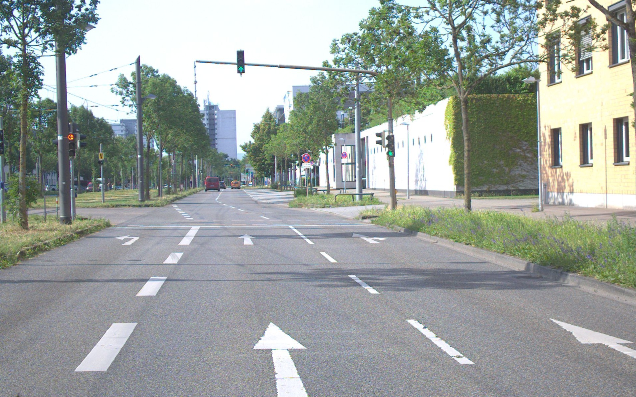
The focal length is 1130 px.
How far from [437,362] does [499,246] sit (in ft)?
43.3

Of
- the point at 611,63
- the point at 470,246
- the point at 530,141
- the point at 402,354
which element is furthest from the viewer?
the point at 530,141

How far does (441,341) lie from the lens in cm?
1025

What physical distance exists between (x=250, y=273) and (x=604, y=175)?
82.7 feet

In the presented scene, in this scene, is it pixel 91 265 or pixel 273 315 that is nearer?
pixel 273 315

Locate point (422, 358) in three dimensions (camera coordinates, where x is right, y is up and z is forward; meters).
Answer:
(0.89, -1.37, 9.53)

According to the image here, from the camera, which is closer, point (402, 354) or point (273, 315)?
point (402, 354)

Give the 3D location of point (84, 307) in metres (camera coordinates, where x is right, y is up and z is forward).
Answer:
(-2.65, -1.29, 13.02)

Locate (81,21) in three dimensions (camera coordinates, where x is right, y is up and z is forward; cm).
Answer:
(-633, 466, 3070)

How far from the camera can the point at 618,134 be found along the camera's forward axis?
38.6 meters

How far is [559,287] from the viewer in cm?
1526

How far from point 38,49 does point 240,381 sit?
2406cm

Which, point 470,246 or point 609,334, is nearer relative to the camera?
point 609,334

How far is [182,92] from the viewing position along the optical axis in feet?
238

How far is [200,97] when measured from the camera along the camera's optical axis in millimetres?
74709

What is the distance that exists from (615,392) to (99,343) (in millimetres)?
4654

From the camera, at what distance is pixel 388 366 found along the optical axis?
8961mm

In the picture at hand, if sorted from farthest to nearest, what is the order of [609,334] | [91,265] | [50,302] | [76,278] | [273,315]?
[91,265], [76,278], [50,302], [273,315], [609,334]

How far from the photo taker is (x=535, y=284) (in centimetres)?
1584

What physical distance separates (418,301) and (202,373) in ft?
17.1

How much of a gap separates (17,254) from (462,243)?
992cm

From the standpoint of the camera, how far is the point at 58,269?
1833cm

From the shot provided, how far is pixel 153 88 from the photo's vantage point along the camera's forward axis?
73359mm
